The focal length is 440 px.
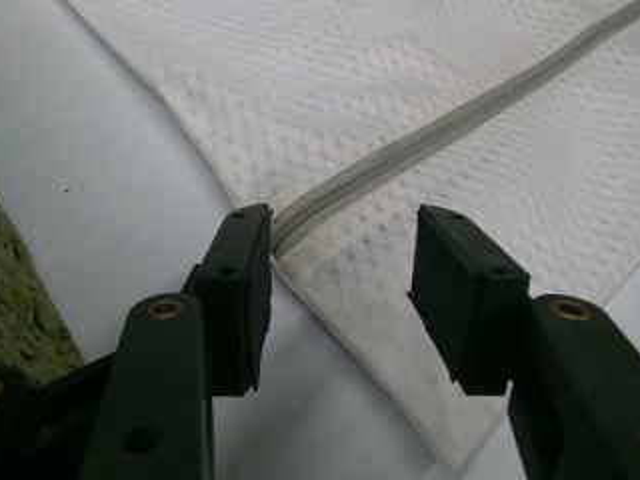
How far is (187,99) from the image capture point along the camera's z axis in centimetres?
16.8

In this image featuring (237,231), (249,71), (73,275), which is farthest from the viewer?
(249,71)

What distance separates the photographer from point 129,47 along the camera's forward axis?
0.180m

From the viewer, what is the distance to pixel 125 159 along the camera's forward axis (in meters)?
0.152

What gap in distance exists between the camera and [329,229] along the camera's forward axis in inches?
5.66

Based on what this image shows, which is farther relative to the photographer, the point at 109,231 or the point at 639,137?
the point at 639,137

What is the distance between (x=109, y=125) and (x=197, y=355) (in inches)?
5.07

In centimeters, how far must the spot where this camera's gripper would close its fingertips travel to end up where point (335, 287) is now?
2.7

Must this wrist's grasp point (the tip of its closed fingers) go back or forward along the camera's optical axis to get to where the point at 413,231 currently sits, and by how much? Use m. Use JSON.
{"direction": "forward", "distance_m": 0.036}

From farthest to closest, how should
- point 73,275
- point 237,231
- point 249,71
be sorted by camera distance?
1. point 249,71
2. point 73,275
3. point 237,231

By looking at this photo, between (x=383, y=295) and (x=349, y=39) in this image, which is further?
(x=349, y=39)

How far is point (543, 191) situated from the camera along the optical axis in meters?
0.168

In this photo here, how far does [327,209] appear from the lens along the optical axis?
0.488ft

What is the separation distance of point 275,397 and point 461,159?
11.3 cm

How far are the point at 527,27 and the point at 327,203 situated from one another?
154mm

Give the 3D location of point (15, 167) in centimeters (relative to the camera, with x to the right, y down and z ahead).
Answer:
(-10.3, -2.5, 14.5)

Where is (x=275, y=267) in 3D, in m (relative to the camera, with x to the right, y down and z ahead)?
(-0.014, 0.008, 0.133)

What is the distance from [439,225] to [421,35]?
146 millimetres

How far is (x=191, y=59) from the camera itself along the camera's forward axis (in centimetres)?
18.0

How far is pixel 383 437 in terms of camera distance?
0.118m

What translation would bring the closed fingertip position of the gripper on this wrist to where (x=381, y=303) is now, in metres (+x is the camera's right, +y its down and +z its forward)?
(0.010, 0.017, 0.022)

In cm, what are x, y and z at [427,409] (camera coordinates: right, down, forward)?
(3.0, 4.8, 12.2)

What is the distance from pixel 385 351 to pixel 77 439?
0.084 m

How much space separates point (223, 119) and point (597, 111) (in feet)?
0.546

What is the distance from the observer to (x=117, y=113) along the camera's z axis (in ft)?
0.531

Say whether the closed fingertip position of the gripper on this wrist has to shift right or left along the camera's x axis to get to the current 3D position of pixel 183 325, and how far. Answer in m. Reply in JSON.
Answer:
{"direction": "left", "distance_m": 0.030}

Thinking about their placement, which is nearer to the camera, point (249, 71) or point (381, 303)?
point (381, 303)
